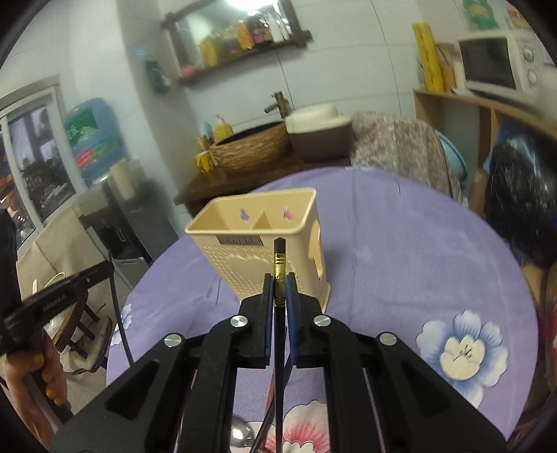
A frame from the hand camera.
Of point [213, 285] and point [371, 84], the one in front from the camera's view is point [213, 285].
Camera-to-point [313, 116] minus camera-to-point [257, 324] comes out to 53 centimeters.
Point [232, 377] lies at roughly 6 centimeters from the camera.
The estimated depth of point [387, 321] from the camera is 22 centimeters.
